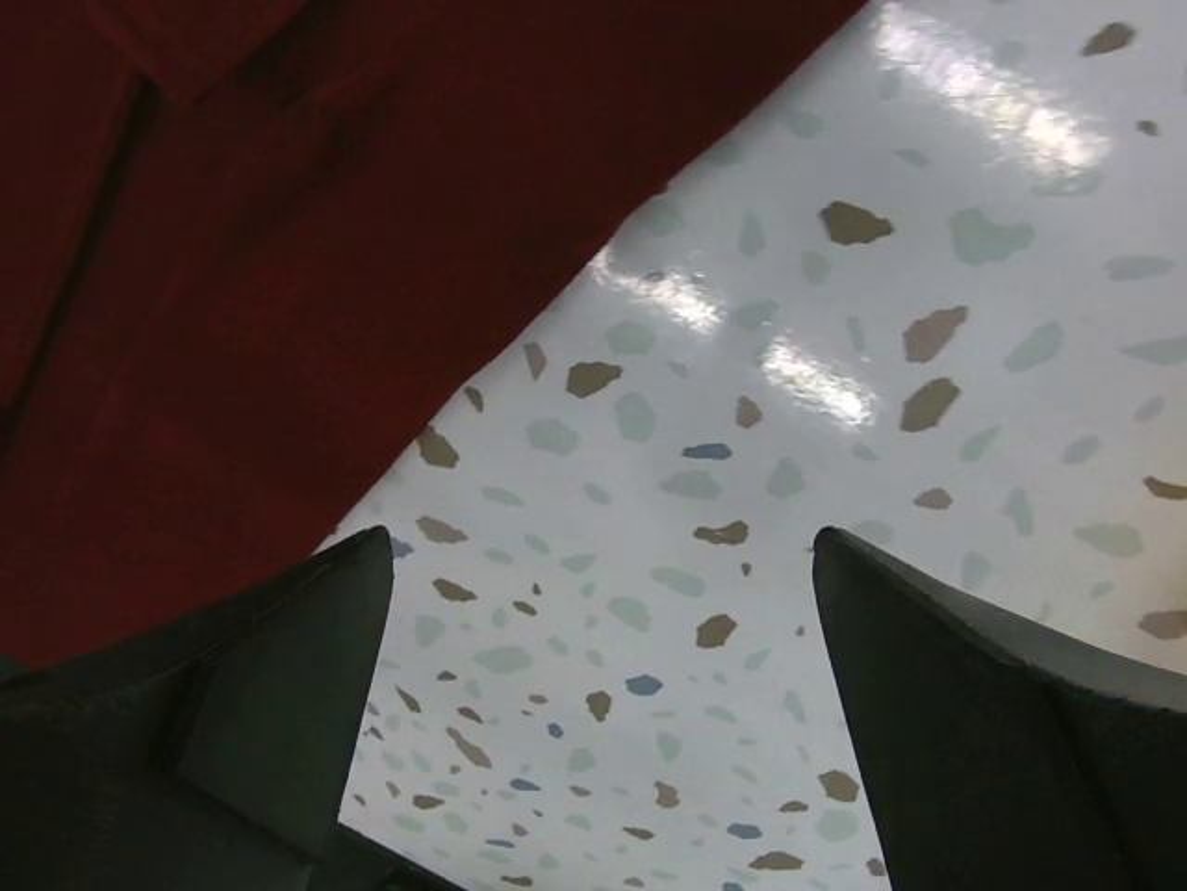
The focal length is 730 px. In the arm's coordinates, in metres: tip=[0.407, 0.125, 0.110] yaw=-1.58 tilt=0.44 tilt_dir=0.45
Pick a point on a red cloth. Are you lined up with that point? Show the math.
Red cloth: at (286, 214)
Spot straight below the gripper: (667, 371)
Offset right in the image ≈ -0.123 m
Offset up in the image ≈ 0.046 m
Image right, in the arm's axes = (cos(yaw), sin(yaw)) = (cos(-1.58), sin(-1.58)) = (-0.009, -1.000)
Image up, in the arm's axes = (-sin(yaw), cos(yaw)) = (1.000, -0.009)
Move = offset right * image right + offset up * image up = -0.123 * (-0.009, -1.000) + 0.046 * (1.000, -0.009) = (0.047, 0.123) m
Goal = tip + move = (0.407, 0.125) + (0.047, 0.123) = (0.454, 0.248) m
Length of the move = sqrt(0.047^2 + 0.123^2) = 0.132 m
Lined up (within 0.02 m)? 0.132 >= 0.02, so no
